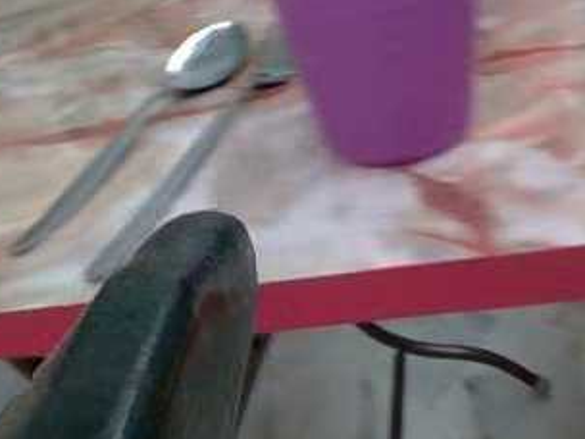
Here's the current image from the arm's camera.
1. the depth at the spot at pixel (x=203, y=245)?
8 centimeters
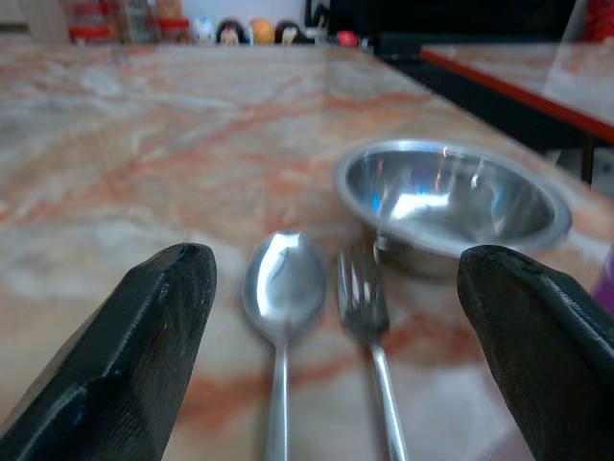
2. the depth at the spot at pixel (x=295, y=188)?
30 centimeters
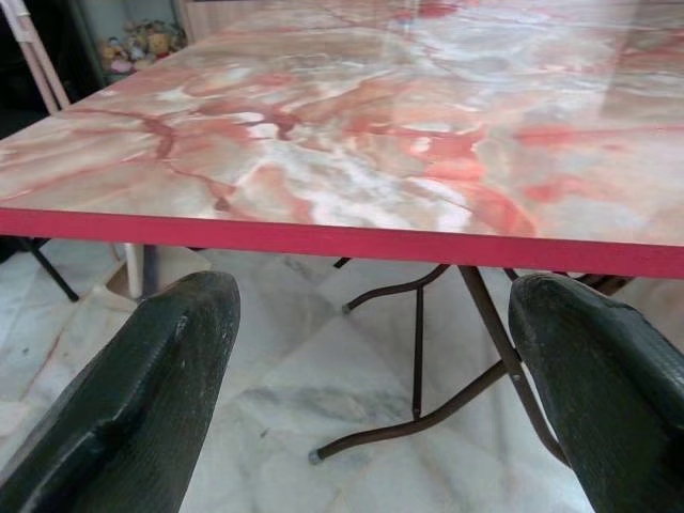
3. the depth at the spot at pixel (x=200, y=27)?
130 centimeters
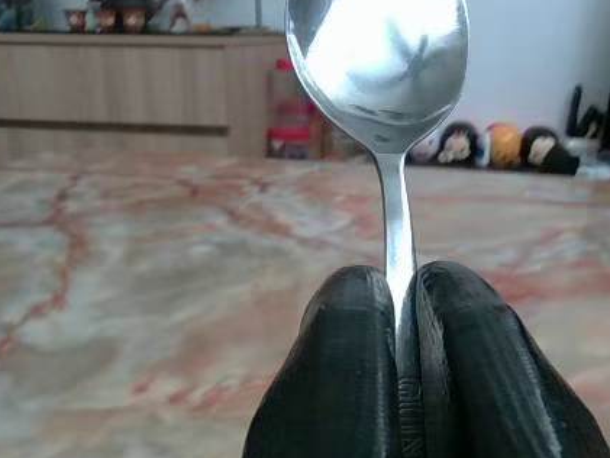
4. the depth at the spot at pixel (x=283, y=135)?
143 centimeters
